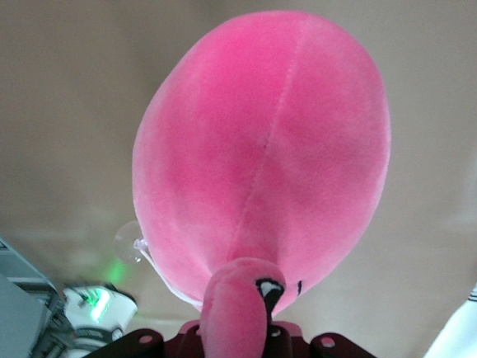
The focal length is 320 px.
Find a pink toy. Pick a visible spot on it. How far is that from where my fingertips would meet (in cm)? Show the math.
Where the fingertips would meet: at (246, 322), depth ≈ 16.4 cm
Pink toy: at (264, 157), depth ≈ 13.2 cm
Ahead = object depth - fingertip depth = 13.2 - 16.4 = -3.2 cm
Right of the fingertips ≈ 0.9 cm
Down from the fingertips ≈ -8.0 cm
Total distance = √(ahead² + right² + down²) = √((-3.2)² + 0.9² + (-8.0)²) = 8.7 cm
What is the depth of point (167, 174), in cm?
13.9
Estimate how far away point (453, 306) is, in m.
0.849
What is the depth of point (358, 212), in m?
0.150
